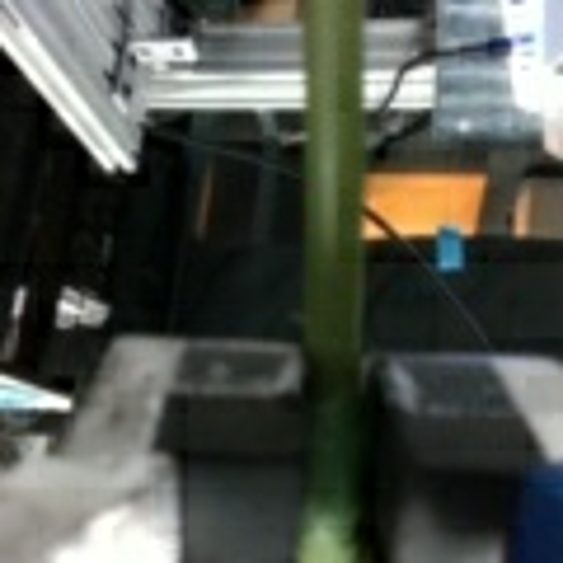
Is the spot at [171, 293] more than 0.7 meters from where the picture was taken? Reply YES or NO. YES
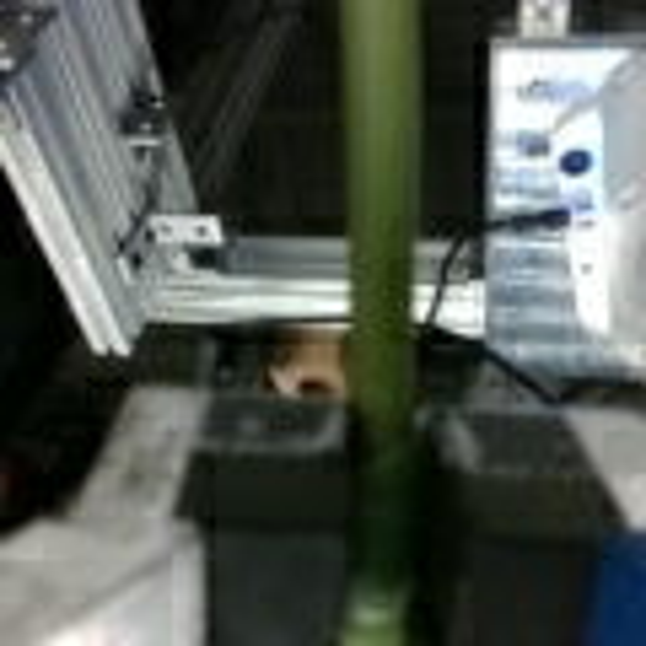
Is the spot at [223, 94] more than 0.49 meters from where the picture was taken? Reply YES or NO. YES
